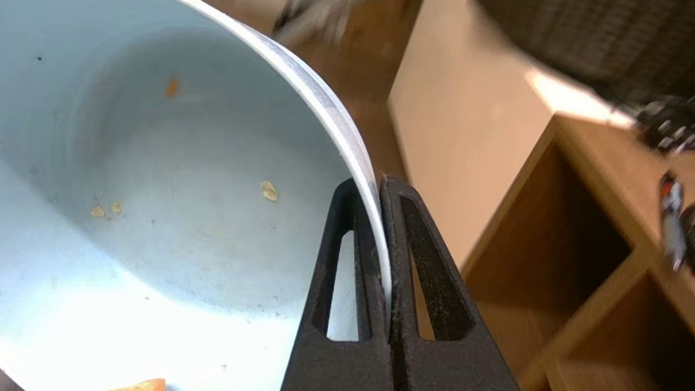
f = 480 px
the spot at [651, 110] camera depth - 20.2 inches.
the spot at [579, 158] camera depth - 18.1 inches.
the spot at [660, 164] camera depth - 18.2 inches.
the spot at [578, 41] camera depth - 21.3 inches.
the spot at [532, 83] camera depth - 22.2 inches.
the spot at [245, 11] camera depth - 66.3 inches.
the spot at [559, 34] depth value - 21.7 inches.
